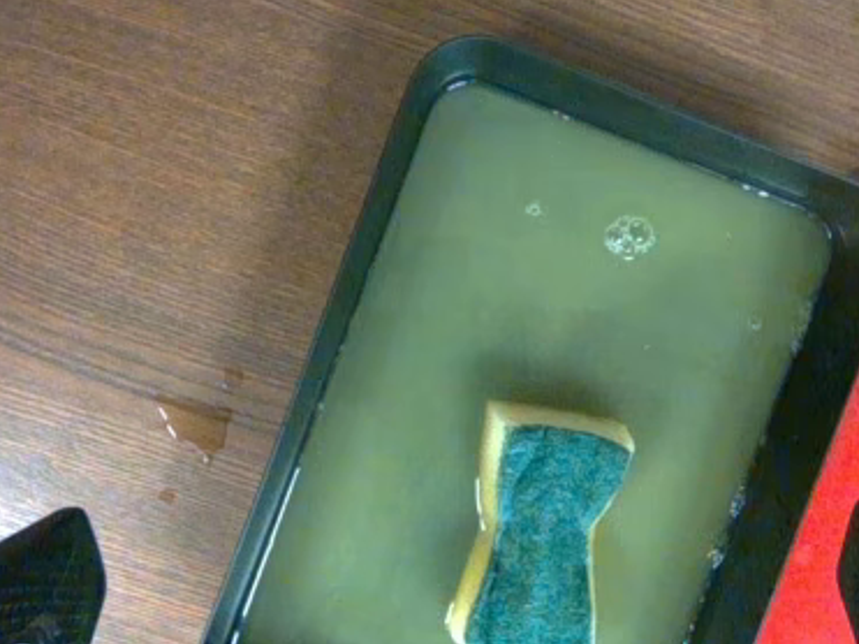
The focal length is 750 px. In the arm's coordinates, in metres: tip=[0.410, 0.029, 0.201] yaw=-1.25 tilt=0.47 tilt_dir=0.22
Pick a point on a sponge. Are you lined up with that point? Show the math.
Sponge: at (554, 452)
Spot straight below the gripper: (449, 368)
Gap right in the picture ~ 0.039 m
Gap up in the picture ~ -0.029 m
Picture right, in the arm's axes = (cos(yaw), sin(yaw)) = (cos(-1.25), sin(-1.25)) = (0.315, -0.949)
Picture up, in the arm's axes = (-sin(yaw), cos(yaw)) = (0.949, 0.315)
Move = gap right * picture right + gap up * picture up = 0.039 * (0.315, -0.949) + (-0.029) * (0.949, 0.315) = (-0.015, -0.046) m
New position = tip + move = (0.410, 0.029) + (-0.015, -0.046) = (0.395, -0.017) m
Distance to move = sqrt((-0.015)**2 + (-0.046)**2) = 0.048 m
Lined up (within 0.02 m)? 0.048 >= 0.02, so no
